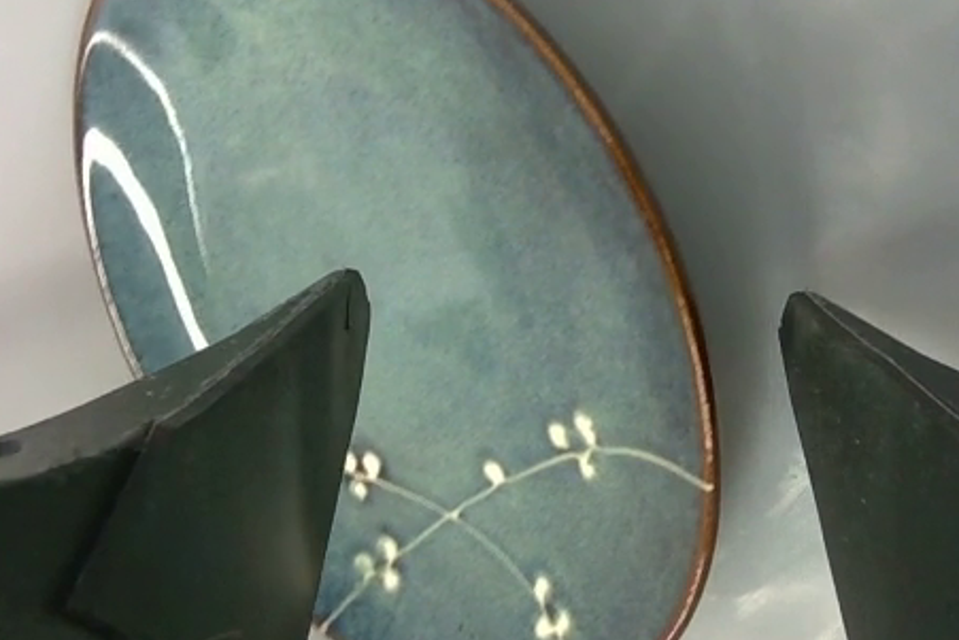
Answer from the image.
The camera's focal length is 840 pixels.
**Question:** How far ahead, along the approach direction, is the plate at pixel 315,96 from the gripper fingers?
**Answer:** Something like 6.1 cm.

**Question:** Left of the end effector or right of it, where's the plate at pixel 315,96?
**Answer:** Hmm, left.

